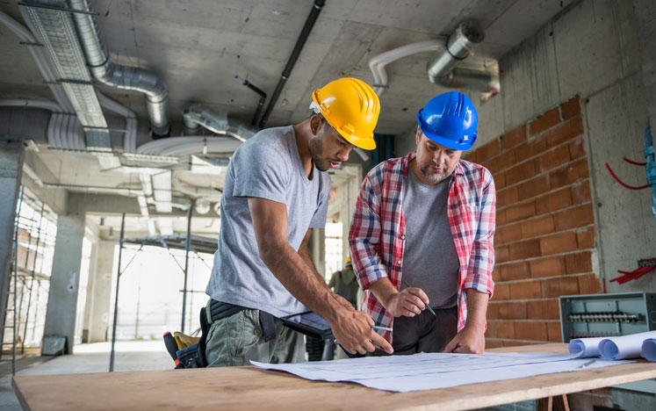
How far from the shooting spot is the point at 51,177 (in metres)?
9.89

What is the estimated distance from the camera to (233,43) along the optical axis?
209 inches

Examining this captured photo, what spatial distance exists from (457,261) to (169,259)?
56.1 feet

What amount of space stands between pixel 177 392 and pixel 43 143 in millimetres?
7282

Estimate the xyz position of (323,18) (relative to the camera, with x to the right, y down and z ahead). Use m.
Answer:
(-0.04, -1.83, 4.79)

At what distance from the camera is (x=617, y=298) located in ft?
10.5

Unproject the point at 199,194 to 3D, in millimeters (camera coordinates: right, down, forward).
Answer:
(-2946, -252, 11211)

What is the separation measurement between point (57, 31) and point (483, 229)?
4066 millimetres

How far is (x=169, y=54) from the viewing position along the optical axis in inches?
218

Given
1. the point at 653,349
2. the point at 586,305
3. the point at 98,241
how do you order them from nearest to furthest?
the point at 653,349 < the point at 586,305 < the point at 98,241

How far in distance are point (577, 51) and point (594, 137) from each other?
2.81 feet

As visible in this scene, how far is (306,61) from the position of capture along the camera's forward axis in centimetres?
563

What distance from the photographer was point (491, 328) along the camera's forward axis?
5.10 metres

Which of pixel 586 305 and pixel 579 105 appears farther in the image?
pixel 579 105

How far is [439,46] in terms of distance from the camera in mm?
4934

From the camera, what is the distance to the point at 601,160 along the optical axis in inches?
152

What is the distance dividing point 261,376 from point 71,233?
11.9 meters

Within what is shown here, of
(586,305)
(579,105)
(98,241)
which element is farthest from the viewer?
(98,241)

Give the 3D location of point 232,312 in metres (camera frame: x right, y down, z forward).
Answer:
(-0.28, 0.31, 1.43)

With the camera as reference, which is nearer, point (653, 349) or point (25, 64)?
point (653, 349)

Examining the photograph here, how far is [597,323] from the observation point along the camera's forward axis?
130 inches

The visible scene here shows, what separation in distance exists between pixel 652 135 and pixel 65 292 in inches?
437
